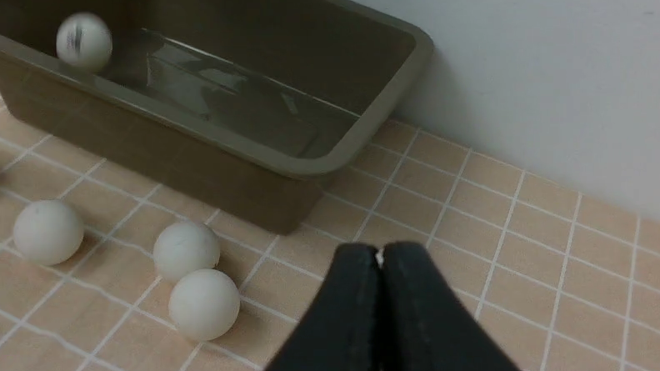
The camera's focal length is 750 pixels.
How wide is the ball at (204, 296), so I know how far to open the claw?

1.5 in

What is the distance between the camera and the ball at (204, 296)?

16.8 in

